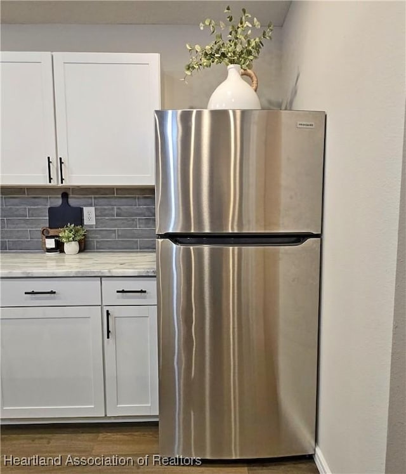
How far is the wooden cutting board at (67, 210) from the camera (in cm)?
244.9
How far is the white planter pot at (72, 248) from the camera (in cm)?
234.4
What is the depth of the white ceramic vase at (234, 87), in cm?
180.5
